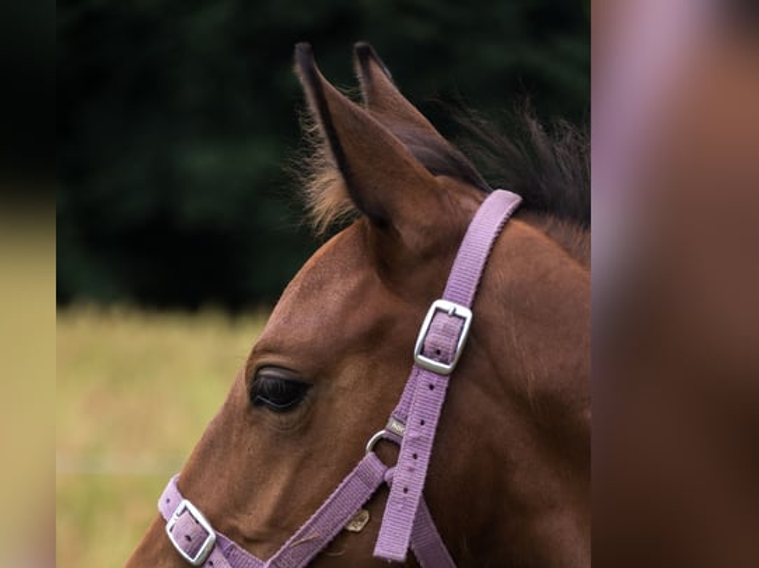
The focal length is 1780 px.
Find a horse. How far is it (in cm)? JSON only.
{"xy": [349, 396], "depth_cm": 111.6}
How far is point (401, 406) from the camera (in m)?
1.098
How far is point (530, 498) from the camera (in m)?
1.097
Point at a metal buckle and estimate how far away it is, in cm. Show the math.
Pixel: (427, 326)
Edges: (429, 370), (454, 302)
Span in the image = sqrt((454 - 429)^2 + (370 - 302)^2) = 72 px
Real span: about 4.4 cm
Depth = focal length * real span / span in the image = 1780 * 4.4 / 72 = 108.8 cm
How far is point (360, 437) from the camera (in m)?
1.115
